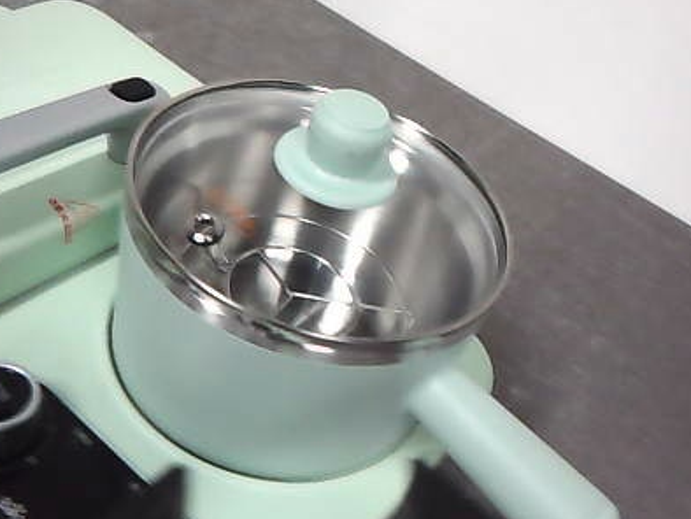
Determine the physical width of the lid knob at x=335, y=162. 43mm
